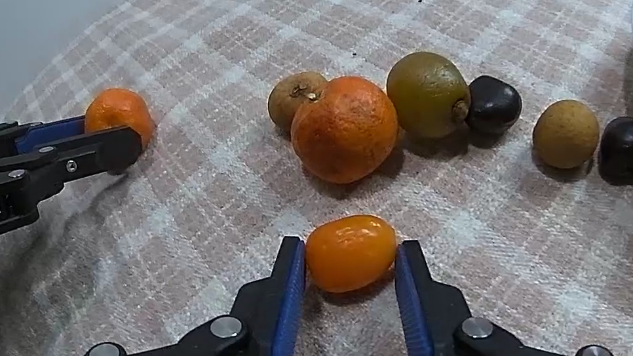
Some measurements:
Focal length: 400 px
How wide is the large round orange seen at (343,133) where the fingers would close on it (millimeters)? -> About 38 mm across.
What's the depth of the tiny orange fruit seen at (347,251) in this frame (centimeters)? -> It's about 11.4 cm away.
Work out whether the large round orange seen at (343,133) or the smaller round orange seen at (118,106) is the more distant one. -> The smaller round orange is the more distant one.
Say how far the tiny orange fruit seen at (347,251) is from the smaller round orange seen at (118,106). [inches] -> I get 5.2 in.
